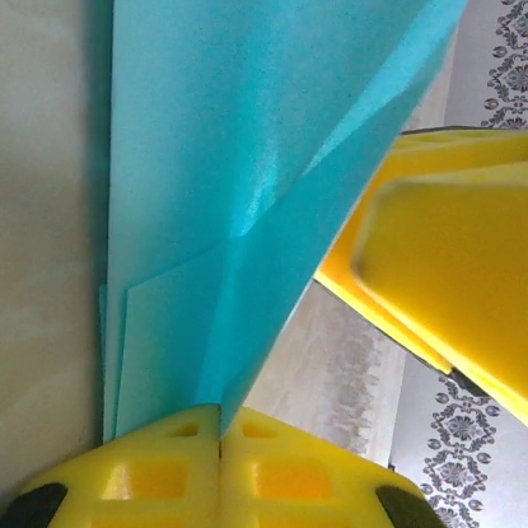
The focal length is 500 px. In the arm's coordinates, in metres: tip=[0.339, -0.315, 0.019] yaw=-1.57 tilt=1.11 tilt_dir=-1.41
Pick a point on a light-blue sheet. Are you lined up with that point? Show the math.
Light-blue sheet: at (276, 60)
Going straight down, the gripper lands at: (167, 413)
Offset right in the image ~ 0.004 m
Offset up in the image ~ 0.066 m
Image right, in the arm's axes = (cos(yaw), sin(yaw)) = (cos(-1.57), sin(-1.57)) = (0.001, -1.000)
Image up, in the arm's axes = (-sin(yaw), cos(yaw)) = (1.000, 0.001)
Move = offset right * image right + offset up * image up = 0.004 * (0.001, -1.000) + 0.066 * (1.000, 0.001) = (0.066, -0.004) m
Goal = tip + move = (0.339, -0.315) + (0.066, -0.004) = (0.405, -0.319) m
Distance to move = sqrt(0.066**2 + (-0.004)**2) = 0.066 m
Lined up (within 0.02 m)? 0.066 >= 0.02, so no
